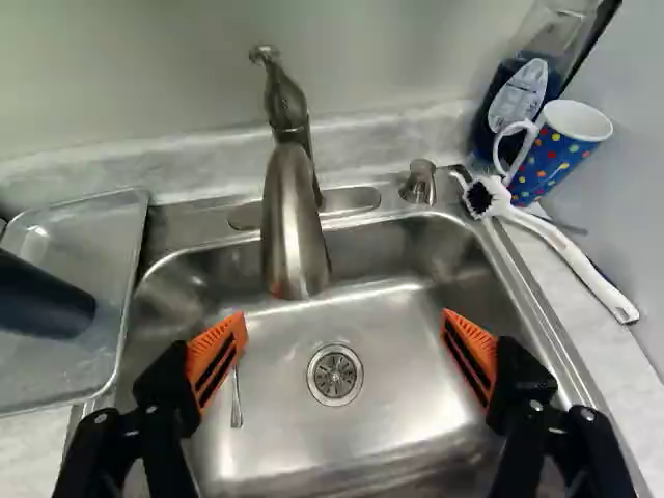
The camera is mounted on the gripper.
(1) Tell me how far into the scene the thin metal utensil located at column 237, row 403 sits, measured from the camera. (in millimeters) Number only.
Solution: 479
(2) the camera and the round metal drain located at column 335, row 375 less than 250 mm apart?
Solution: nope
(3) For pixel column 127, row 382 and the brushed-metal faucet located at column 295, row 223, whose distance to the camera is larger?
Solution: pixel column 127, row 382
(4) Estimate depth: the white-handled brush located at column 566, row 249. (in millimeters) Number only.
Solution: 372
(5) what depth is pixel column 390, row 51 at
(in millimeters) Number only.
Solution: 346
